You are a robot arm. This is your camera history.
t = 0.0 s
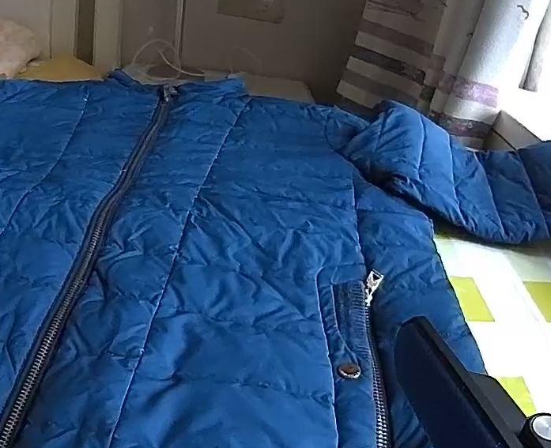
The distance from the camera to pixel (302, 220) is 0.39 metres.
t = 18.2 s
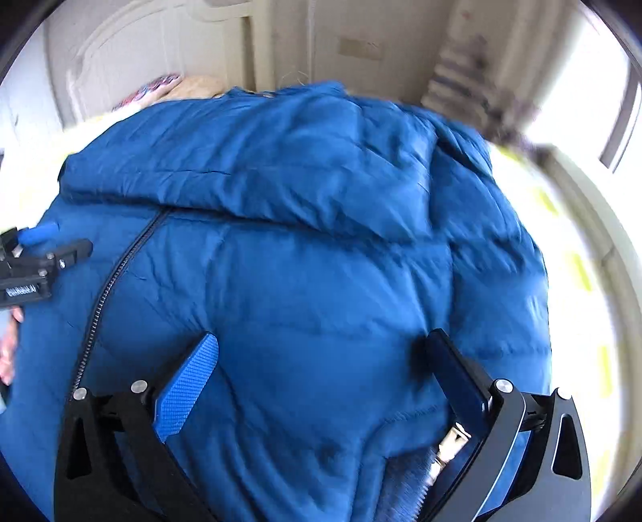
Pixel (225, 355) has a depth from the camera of 0.10 metres.
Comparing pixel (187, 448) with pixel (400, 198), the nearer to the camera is pixel (187, 448).
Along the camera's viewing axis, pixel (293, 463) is 0.08 metres out.
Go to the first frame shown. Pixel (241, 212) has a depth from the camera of 0.38 metres.
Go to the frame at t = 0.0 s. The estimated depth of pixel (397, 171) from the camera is 0.46 metres.
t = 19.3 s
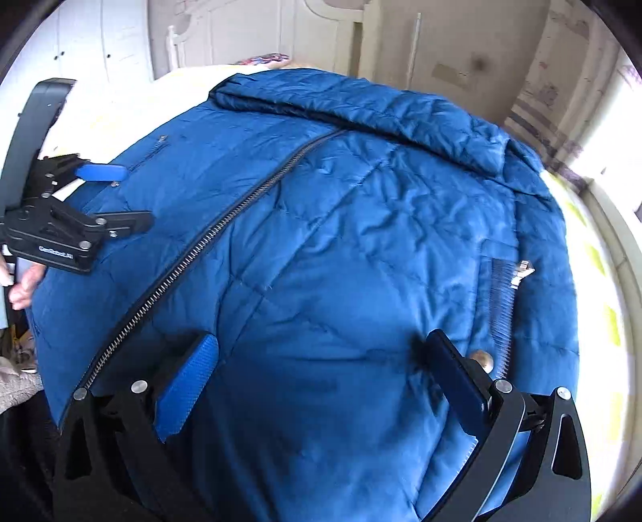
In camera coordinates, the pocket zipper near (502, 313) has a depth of 0.12 metres.
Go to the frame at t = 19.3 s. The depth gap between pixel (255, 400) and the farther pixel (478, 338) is 0.02 metres.
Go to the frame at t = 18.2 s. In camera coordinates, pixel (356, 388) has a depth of 0.10 metres.
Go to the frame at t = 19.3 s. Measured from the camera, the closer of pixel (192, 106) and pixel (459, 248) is pixel (459, 248).
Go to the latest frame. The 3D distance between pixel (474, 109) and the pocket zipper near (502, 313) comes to 1.13 metres.
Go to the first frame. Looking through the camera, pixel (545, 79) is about 0.85 metres away.
